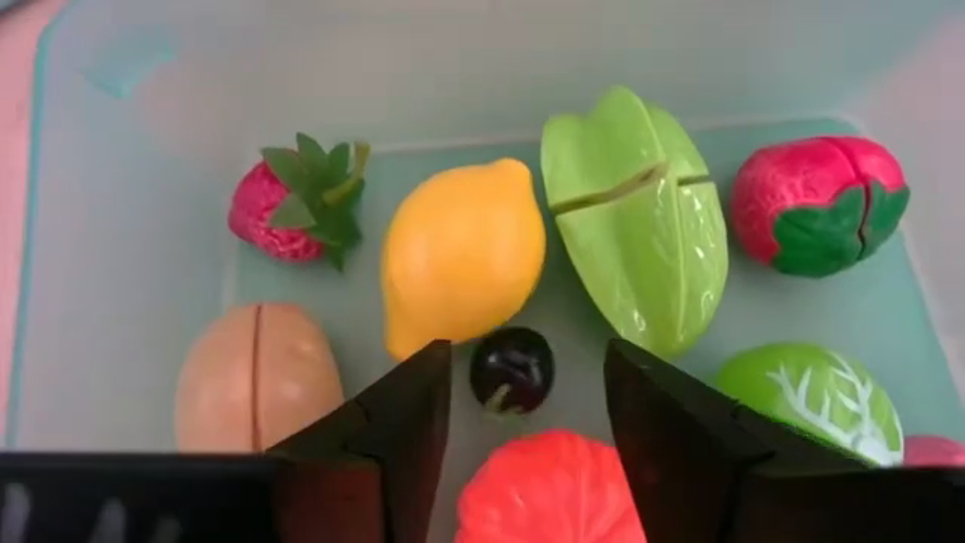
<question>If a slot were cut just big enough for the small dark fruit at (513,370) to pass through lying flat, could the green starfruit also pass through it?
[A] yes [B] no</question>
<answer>B</answer>
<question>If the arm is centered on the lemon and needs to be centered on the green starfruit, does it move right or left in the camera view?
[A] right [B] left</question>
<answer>A</answer>
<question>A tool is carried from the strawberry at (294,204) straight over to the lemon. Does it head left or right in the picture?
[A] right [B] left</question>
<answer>A</answer>
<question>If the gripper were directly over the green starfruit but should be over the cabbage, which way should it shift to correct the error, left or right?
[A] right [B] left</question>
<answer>A</answer>
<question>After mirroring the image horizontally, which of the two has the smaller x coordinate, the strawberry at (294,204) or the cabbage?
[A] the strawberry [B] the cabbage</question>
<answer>B</answer>
